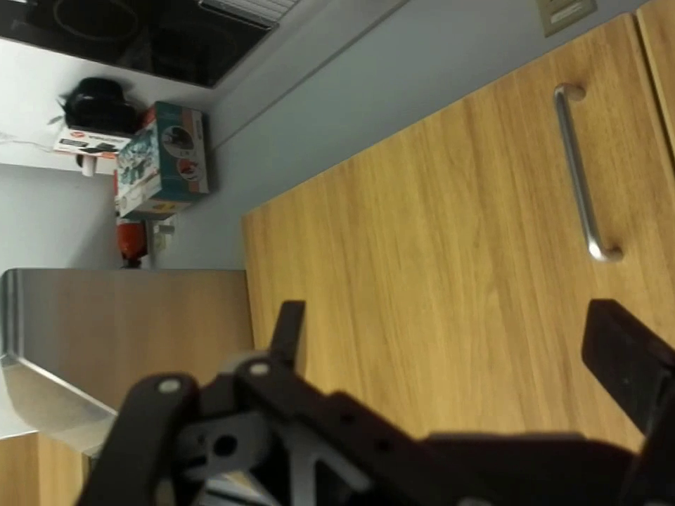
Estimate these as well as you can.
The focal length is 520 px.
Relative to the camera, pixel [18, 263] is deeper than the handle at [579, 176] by 1280 mm.
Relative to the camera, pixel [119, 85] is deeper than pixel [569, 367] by 946 mm.
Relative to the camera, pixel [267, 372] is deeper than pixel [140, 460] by 27 mm.
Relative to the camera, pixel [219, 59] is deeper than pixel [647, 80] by 927 mm.
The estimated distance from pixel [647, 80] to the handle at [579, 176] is 61 mm.
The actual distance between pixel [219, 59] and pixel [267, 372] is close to 1225 mm.
